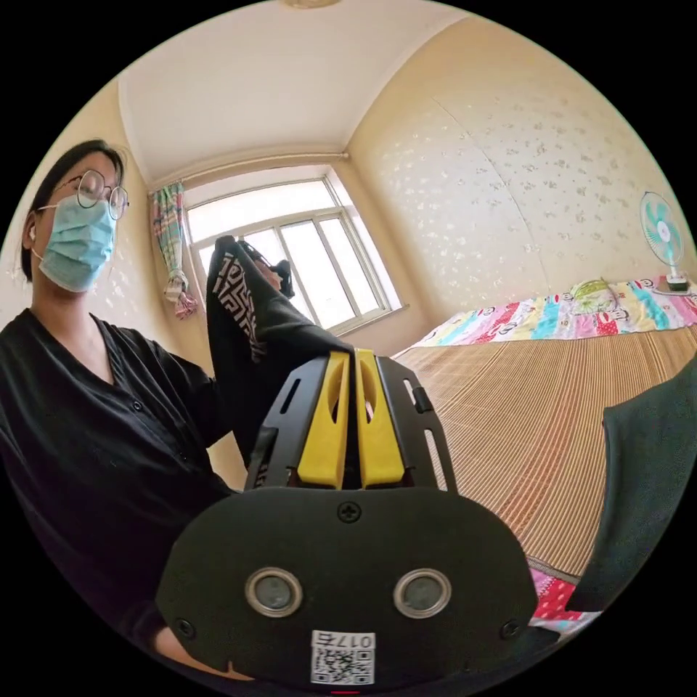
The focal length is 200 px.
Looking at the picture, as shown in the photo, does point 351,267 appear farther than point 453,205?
Yes

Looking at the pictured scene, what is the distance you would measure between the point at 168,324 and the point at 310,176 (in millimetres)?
2269

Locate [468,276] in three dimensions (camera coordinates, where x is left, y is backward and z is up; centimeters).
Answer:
(-106.9, -154.2, 70.1)

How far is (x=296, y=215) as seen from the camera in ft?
6.173

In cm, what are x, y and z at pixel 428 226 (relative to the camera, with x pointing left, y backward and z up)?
(-76.4, -163.2, 123.5)

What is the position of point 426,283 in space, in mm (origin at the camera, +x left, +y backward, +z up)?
(-828, -1982, 758)

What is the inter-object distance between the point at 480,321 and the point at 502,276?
1.462ft

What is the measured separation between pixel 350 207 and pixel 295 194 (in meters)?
0.674

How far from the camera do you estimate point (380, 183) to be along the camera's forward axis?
1.754 m

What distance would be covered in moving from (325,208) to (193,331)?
1.908m

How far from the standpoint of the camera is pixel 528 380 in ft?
1.630

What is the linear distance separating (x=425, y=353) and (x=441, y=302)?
991 millimetres

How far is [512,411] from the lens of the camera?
0.436 m

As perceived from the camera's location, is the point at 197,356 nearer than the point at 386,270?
Yes

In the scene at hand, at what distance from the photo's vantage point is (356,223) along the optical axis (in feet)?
6.616

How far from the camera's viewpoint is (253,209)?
1736 mm

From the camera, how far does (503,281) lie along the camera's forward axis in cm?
127.8

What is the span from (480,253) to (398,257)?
3.051 ft

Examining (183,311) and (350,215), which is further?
(350,215)

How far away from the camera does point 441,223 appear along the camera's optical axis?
4.938 feet

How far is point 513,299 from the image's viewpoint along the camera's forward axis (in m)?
1.262
